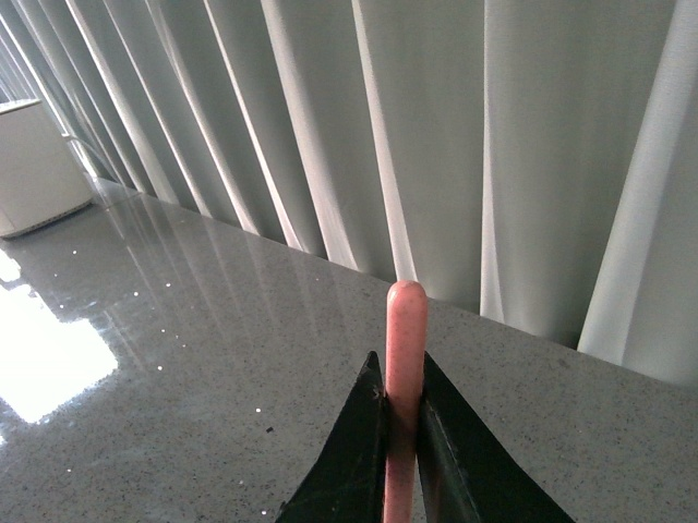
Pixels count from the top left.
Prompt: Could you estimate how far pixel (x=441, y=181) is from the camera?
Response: approx. 50.7 centimetres

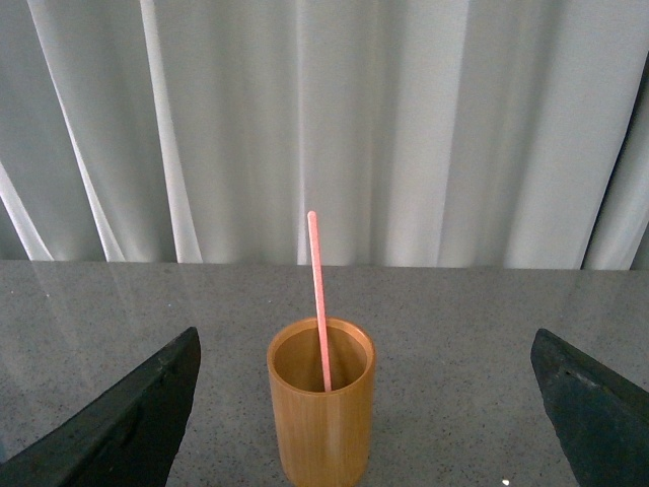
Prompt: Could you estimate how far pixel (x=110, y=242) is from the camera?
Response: approx. 65.6 centimetres

